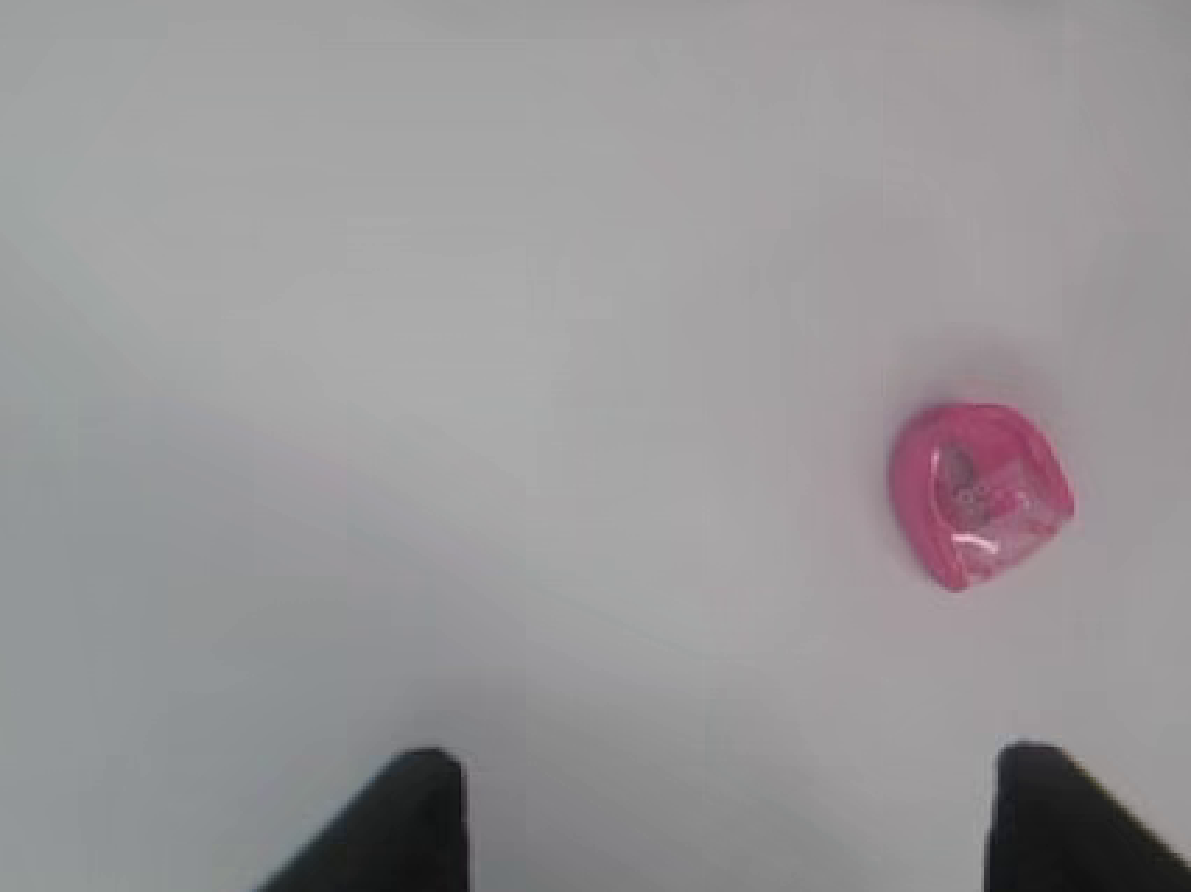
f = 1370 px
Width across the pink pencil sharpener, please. Close to 3.8 centimeters.
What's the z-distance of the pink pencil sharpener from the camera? Approximately 31.3 centimeters.
